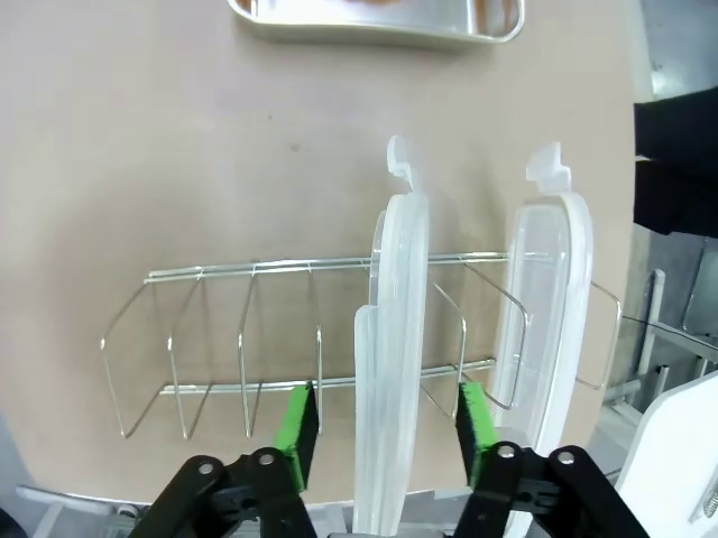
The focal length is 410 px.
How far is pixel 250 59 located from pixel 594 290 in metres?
0.337

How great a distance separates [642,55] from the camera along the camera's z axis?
1.193 meters

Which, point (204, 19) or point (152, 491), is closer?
point (204, 19)

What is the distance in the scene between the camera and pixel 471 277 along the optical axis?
0.300 m

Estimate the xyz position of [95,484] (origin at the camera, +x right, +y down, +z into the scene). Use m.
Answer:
(-0.243, 0.191, 0.286)

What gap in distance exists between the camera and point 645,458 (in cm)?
42.0

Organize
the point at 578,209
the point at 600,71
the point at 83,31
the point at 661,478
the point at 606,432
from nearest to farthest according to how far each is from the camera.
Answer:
the point at 578,209, the point at 83,31, the point at 600,71, the point at 661,478, the point at 606,432

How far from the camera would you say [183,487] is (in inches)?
3.36

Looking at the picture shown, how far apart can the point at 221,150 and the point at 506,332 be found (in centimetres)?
24.9

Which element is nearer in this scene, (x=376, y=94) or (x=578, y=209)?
(x=578, y=209)

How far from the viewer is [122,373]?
269 millimetres

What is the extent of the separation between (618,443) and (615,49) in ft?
5.196

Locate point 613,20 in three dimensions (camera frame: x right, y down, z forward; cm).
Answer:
(23.7, -24.2, 27.1)

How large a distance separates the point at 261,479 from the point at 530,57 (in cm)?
32.8

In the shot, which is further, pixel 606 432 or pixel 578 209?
pixel 606 432

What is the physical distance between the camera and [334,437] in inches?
12.20

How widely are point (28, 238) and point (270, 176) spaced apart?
0.647 feet

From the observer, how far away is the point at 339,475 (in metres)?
0.320

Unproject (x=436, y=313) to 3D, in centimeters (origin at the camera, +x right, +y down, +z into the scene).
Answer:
(5.8, 2.6, 30.1)

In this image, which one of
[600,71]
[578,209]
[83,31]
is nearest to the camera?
[578,209]

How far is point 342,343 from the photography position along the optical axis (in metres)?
0.293

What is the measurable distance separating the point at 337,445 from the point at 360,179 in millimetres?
208

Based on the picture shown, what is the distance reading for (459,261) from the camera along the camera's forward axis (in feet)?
0.966
